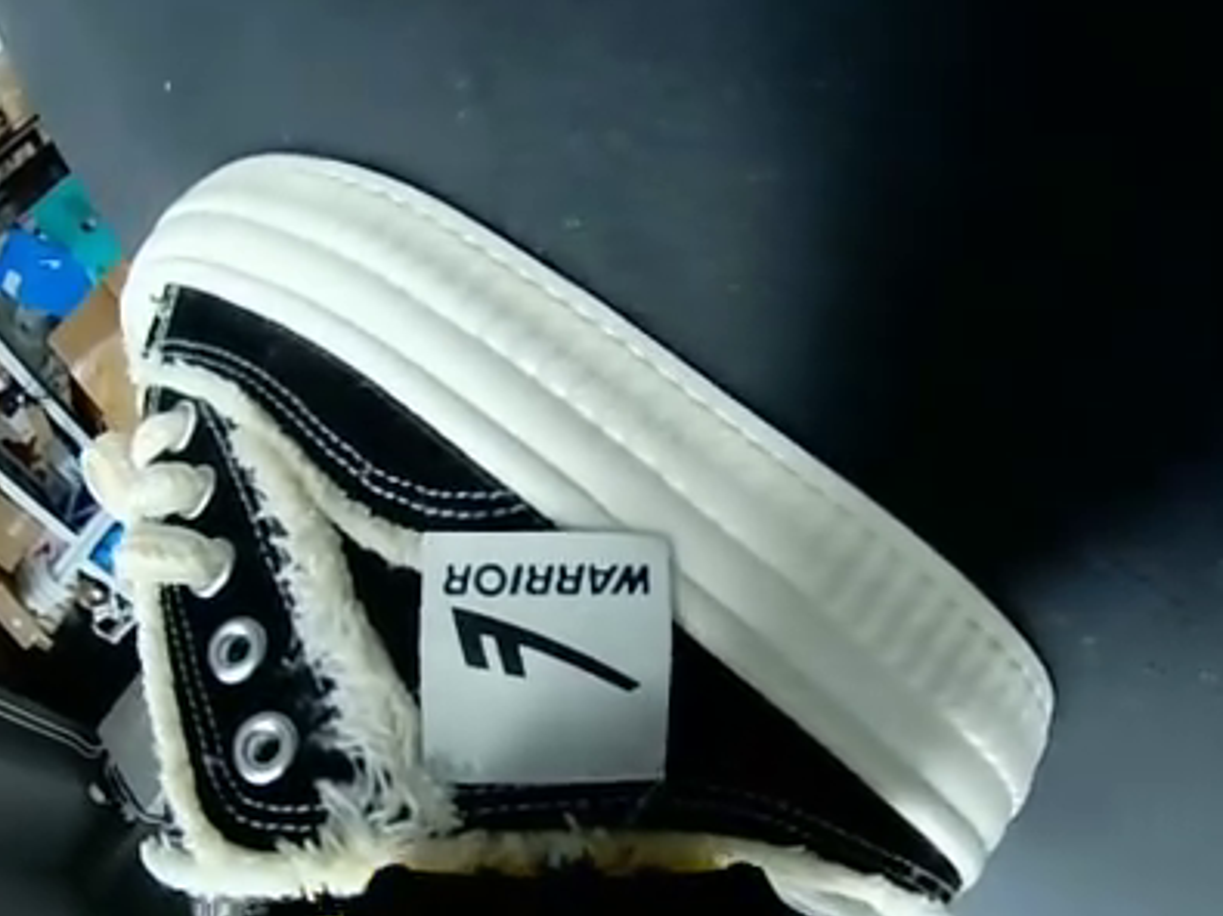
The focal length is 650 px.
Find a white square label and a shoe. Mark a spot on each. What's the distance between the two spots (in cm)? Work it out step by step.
White square label: pixel (549, 629), depth ~ 8.7 cm
Shoe: pixel (369, 382), depth ~ 10.0 cm
Gap across the image ~ 4.8 cm
Depth gap = 10.0 - 8.7 = 1.3 cm
Total distance = sqrt(gap across the image**2 + depth gap**2) = sqrt(4.8**2 + 1.3**2) = 5.0 cm
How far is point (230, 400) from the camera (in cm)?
10.7
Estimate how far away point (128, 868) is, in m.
2.83
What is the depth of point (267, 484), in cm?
10.3
